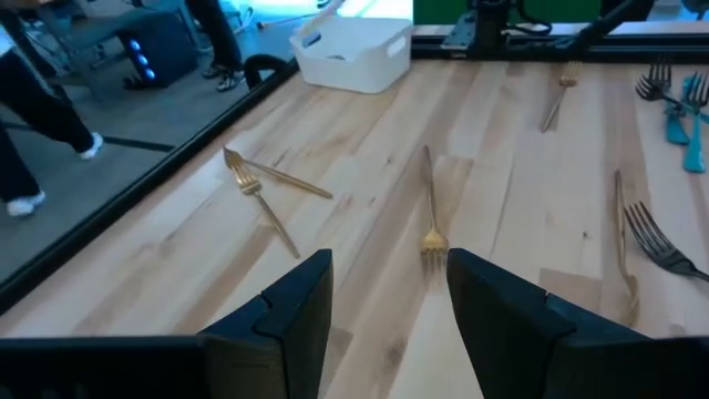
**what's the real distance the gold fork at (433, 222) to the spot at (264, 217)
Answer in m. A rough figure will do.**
roughly 0.20 m

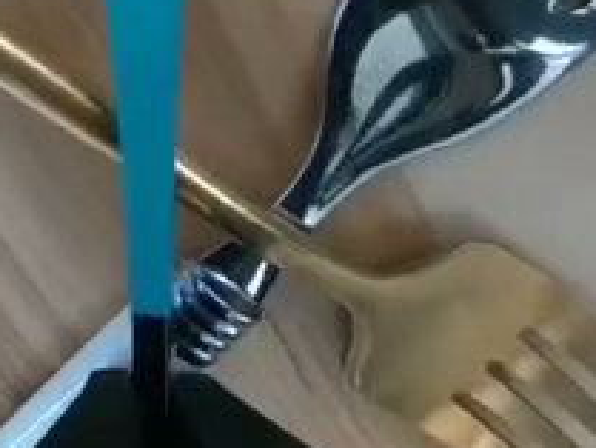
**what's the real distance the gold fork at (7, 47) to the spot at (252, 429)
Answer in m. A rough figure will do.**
roughly 0.05 m

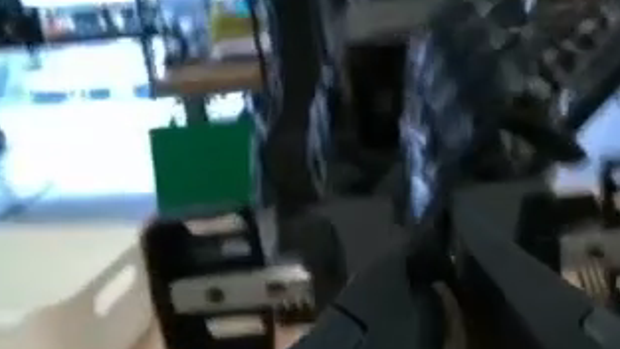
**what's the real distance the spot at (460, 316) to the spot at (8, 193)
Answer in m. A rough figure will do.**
roughly 3.53 m

